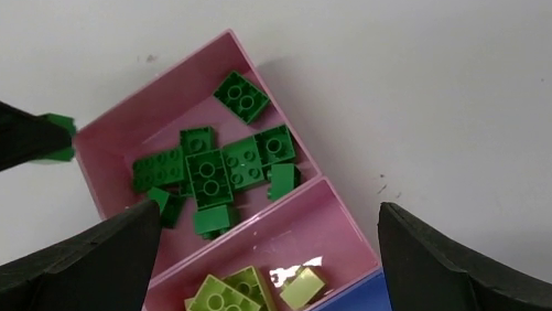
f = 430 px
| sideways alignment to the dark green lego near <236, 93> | left 4 cm |
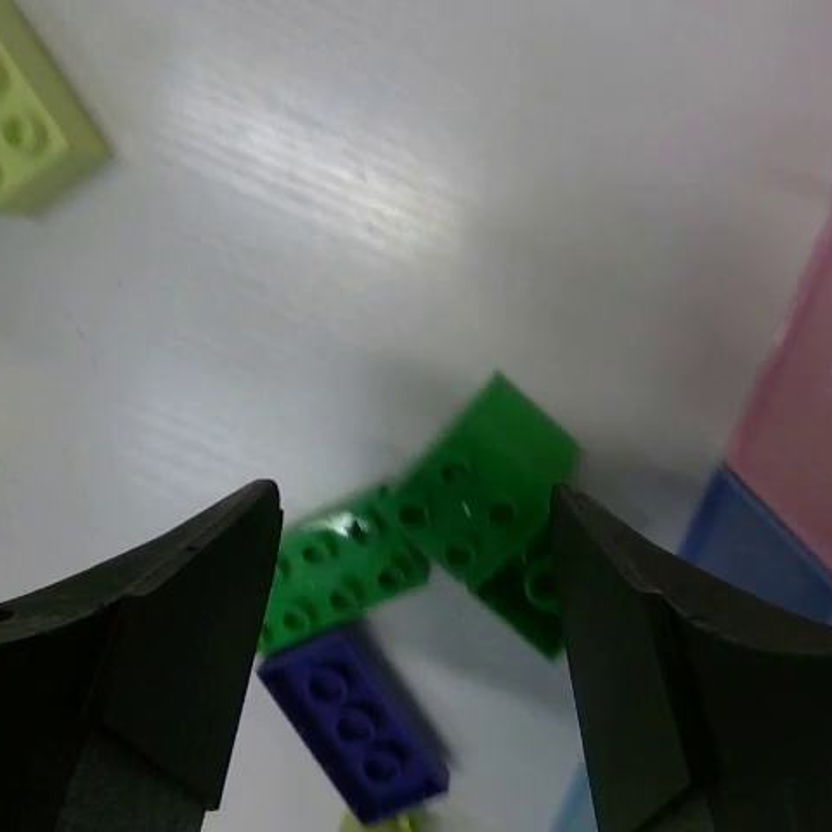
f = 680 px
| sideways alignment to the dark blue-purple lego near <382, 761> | left 1 cm |
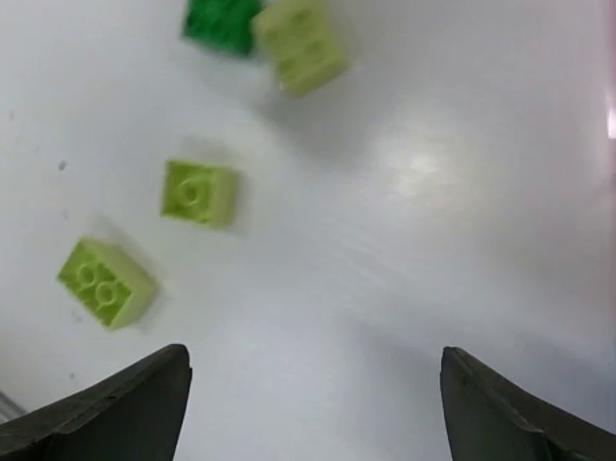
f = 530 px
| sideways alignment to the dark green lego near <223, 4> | left 5 cm |
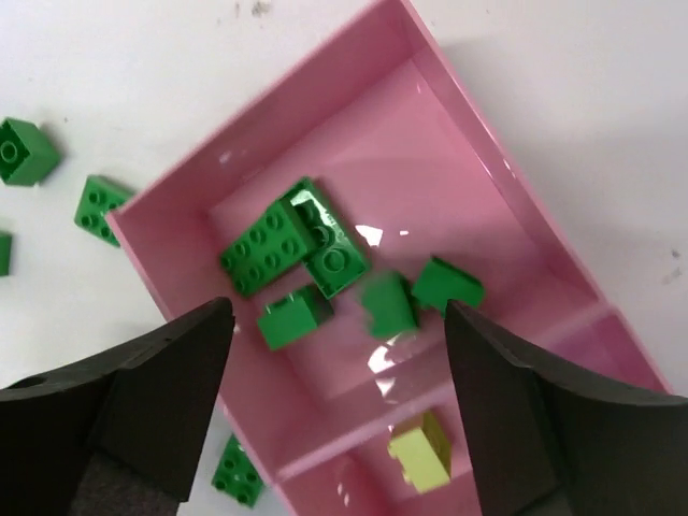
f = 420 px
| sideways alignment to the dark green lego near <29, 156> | left 20 cm |
